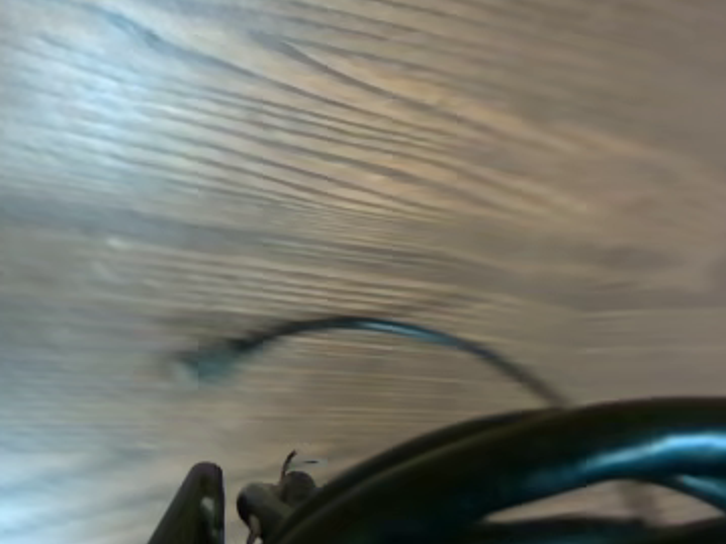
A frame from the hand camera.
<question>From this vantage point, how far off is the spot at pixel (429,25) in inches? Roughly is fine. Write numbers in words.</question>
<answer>eleven inches</answer>
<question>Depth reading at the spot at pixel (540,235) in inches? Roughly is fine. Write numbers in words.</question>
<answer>thirteen inches</answer>
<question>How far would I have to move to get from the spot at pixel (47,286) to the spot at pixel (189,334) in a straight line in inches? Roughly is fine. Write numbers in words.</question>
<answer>two inches</answer>
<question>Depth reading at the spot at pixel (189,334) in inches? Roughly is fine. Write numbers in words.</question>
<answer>ten inches</answer>
